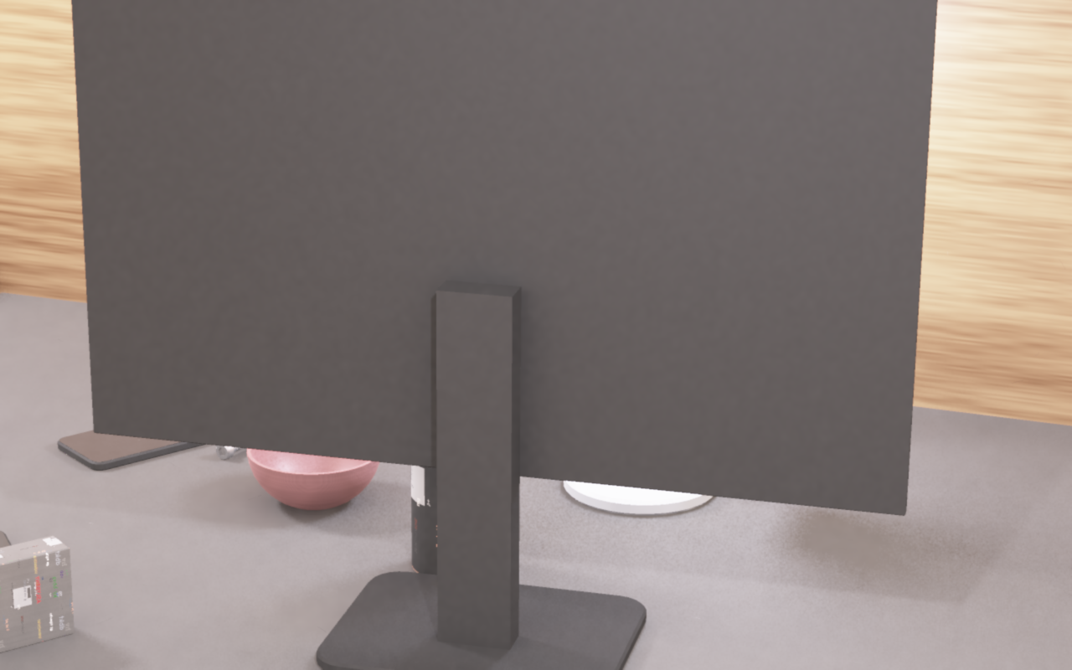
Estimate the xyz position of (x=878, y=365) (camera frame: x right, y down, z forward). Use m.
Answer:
(0.235, 0.021, 1.687)

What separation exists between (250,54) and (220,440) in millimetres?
296

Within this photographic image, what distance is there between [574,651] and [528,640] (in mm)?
37

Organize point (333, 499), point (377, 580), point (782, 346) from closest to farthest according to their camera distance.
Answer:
1. point (782, 346)
2. point (377, 580)
3. point (333, 499)

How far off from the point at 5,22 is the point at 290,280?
88.0cm

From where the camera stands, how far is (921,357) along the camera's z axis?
2302 mm

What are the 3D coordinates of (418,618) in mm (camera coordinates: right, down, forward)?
(-88, 212, 1845)

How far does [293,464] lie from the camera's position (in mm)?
2120

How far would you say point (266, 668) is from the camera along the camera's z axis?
5.858ft

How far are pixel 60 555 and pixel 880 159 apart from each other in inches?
26.18

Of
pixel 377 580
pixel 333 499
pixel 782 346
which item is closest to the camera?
pixel 782 346

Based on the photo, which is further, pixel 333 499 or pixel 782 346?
pixel 333 499

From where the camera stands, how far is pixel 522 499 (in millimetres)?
2093

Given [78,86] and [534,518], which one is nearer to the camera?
[78,86]

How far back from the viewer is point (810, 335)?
169.3 cm

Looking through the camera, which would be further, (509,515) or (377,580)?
(377,580)

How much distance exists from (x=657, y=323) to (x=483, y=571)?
0.226m

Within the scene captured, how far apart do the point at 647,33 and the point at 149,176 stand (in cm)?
38.5

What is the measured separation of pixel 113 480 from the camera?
83.70 inches

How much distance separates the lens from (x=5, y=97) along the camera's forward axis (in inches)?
100.47

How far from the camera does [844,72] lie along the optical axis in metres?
1.630

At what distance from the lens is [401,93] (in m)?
1.711

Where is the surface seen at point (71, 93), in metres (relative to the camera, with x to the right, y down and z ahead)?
(-0.475, -0.247, 2.524)
